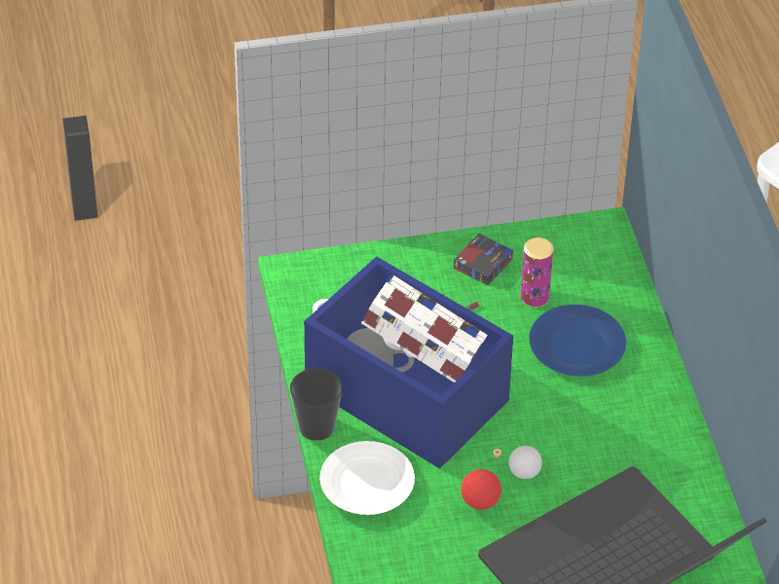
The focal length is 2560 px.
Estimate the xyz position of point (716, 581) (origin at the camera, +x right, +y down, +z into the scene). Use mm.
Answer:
(541, 480, 4233)

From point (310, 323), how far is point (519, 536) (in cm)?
51.4

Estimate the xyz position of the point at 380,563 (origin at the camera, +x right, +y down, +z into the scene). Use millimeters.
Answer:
(-15, 451, 4250)

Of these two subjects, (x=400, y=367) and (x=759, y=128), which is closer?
(x=400, y=367)

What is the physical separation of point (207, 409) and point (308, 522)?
38.4 cm

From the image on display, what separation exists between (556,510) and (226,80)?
2.31 meters

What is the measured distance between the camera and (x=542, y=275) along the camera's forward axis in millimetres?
4592

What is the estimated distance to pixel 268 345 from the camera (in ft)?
16.66

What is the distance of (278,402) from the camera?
5.21 metres

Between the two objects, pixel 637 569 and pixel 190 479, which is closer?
pixel 637 569

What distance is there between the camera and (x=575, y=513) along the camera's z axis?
14.147 feet

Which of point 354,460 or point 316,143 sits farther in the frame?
point 316,143

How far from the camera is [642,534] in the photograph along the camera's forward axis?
4.28 metres

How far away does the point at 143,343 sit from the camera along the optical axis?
572.5 cm

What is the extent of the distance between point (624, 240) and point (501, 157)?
0.28m

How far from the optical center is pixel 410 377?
178.34 inches

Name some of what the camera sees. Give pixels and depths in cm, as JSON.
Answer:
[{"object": "cup", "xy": [315, 402], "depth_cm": 445.3}, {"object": "can", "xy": [537, 272], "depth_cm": 458.2}]

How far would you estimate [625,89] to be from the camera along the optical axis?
15.633 ft
